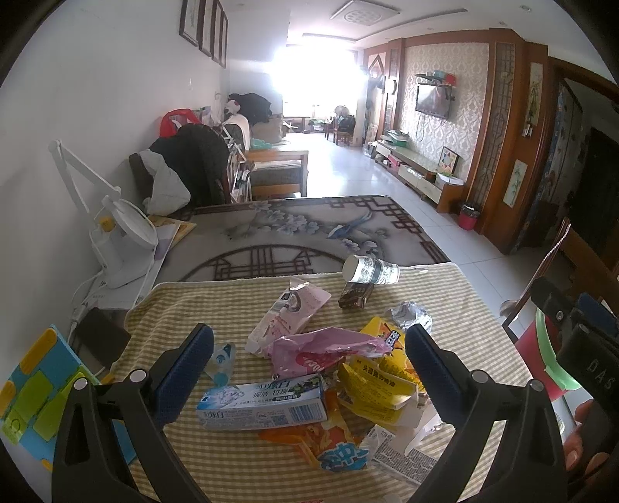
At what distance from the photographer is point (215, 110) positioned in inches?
75.42

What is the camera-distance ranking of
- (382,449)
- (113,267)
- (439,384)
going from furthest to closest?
(113,267)
(382,449)
(439,384)

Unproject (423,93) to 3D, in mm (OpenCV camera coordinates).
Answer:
(1587, -2335, 2426)

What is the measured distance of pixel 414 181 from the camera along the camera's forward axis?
2.694 metres

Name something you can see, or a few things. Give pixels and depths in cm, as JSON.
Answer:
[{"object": "toothpaste box", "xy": [263, 406], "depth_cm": 20.9}, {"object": "worktop", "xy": [217, 305], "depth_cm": 39.6}]

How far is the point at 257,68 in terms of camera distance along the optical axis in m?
2.473

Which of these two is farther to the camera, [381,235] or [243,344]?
[381,235]

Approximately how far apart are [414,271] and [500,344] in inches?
9.89

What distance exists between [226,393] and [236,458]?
0.091m

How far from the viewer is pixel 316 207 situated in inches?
27.49

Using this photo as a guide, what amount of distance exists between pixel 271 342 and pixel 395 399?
6.49 inches

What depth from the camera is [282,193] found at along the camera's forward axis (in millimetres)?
2080

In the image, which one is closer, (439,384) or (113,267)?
(439,384)

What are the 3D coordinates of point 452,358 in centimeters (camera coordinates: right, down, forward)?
(5.4, 3.7, 7.4)

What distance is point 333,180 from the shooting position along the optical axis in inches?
114.09

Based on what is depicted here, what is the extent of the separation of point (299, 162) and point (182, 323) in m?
1.912

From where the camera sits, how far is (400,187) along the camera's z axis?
289.2cm

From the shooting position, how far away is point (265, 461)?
0.681 feet
